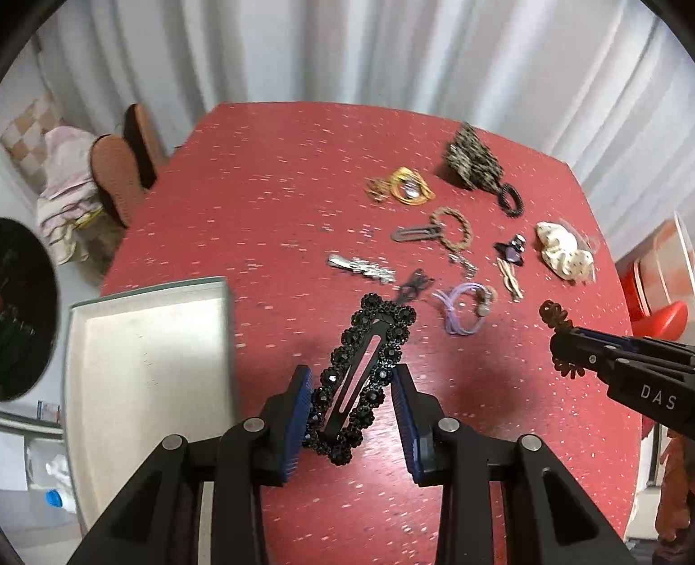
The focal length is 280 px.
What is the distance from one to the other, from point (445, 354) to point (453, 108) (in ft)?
1.651

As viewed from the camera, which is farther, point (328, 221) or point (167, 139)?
point (167, 139)

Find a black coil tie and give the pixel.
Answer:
(511, 200)

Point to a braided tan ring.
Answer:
(453,227)

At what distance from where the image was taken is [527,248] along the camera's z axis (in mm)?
311

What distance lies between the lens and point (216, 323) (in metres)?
0.237

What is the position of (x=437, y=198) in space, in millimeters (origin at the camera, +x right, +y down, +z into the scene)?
(113, -108, 333)

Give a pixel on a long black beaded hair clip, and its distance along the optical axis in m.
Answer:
(365, 375), 0.113 m

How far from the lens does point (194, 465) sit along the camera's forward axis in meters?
0.058

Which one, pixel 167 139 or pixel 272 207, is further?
pixel 167 139

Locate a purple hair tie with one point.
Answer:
[463,308]

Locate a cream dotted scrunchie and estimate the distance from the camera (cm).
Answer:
[565,253], 27.5 cm

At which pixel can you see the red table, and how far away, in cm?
(268, 205), 30.9 cm

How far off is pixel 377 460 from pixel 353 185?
0.298 metres

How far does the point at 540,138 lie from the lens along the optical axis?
0.442 metres

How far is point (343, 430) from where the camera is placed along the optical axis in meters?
0.106

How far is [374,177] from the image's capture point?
1.119 ft

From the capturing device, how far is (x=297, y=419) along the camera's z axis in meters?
0.085

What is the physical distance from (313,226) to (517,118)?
1.815ft

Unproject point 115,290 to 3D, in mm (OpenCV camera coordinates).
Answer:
(-273, 3, 245)

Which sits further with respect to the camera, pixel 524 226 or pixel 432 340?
pixel 524 226

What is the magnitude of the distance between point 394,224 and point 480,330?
0.482 ft

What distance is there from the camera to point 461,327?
247 millimetres
